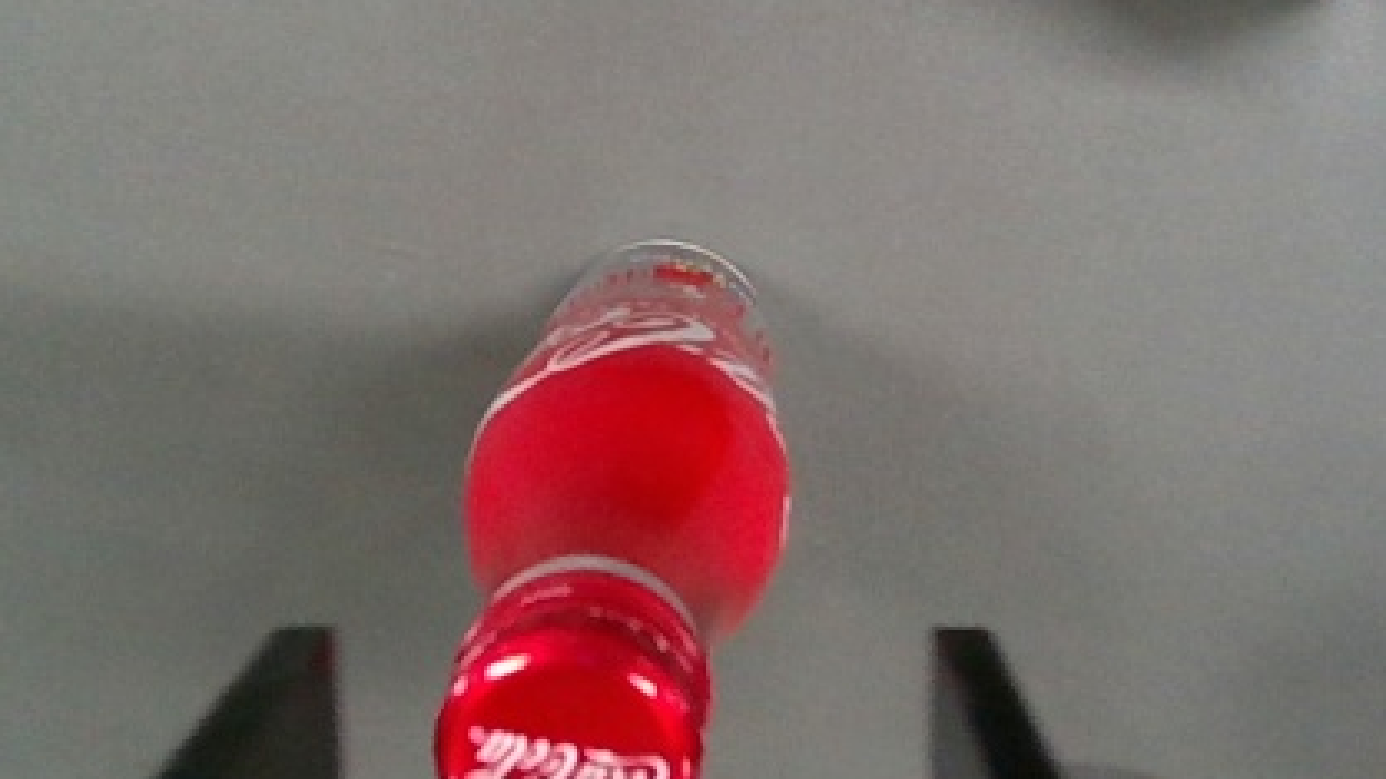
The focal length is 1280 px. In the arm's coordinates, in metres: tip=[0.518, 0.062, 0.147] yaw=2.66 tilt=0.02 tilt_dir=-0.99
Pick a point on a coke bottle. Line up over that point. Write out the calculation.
Coke bottle: at (621, 492)
Where the gripper would land: (618, 672)
Offset right in the picture ≈ 0.000 m
Offset up in the picture ≈ 0.019 m
Picture right, in the arm's axes = (cos(yaw), sin(yaw)) = (cos(2.66), sin(2.66)) = (-0.886, 0.463)
Picture up, in the arm's axes = (-sin(yaw), cos(yaw)) = (-0.463, -0.886)
Move = offset right × picture right + offset up × picture up = 0.000 × (-0.886, 0.463) + 0.019 × (-0.463, -0.886) = (-0.009, -0.017) m
Goal = tip + move = (0.518, 0.062) + (-0.009, -0.017) = (0.509, 0.045) m
Distance to move = √((-0.009)² + (-0.017)²) = 0.019 m
Lined up to begin with (within 0.02 m)? 0.019 < 0.02, so yes
